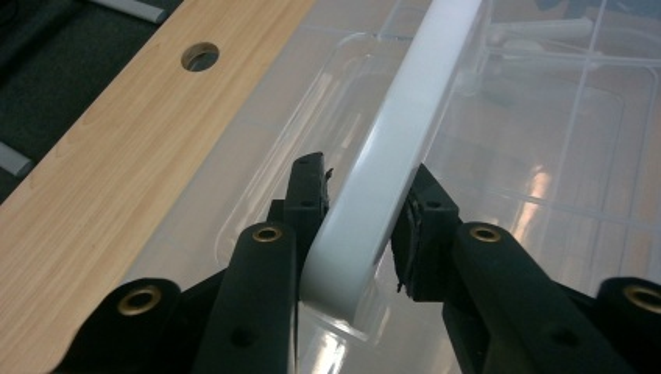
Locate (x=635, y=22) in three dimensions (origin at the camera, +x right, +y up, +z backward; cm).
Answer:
(35.0, 18.9, -38.8)

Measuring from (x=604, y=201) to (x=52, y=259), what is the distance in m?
0.532

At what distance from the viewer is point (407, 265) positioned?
0.089 meters

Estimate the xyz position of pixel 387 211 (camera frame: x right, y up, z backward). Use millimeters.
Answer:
(15, -6, -88)

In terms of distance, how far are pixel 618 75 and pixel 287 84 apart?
0.362 meters

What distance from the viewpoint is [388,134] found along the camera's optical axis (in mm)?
96

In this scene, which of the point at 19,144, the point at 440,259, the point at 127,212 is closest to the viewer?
the point at 440,259

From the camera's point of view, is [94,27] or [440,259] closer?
[440,259]

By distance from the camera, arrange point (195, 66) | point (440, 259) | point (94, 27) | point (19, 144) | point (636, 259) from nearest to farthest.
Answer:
1. point (440, 259)
2. point (636, 259)
3. point (195, 66)
4. point (19, 144)
5. point (94, 27)

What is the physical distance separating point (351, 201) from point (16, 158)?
1.518 m

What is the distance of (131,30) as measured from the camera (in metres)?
1.407

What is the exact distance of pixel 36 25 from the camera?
145.0 cm

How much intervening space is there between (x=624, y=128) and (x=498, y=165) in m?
0.135

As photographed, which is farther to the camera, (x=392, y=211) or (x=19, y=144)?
(x=19, y=144)

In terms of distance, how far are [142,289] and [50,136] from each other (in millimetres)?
1533

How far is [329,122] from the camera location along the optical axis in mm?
370

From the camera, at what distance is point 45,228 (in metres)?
0.347

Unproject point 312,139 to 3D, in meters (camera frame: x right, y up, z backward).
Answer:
(-0.019, 0.051, -0.363)

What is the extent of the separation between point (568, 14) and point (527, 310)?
0.483 meters

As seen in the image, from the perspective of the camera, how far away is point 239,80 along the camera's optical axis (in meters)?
0.405

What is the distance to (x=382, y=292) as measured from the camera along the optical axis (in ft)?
0.967

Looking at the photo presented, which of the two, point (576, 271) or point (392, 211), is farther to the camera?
point (576, 271)

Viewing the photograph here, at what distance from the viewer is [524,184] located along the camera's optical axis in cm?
32.2
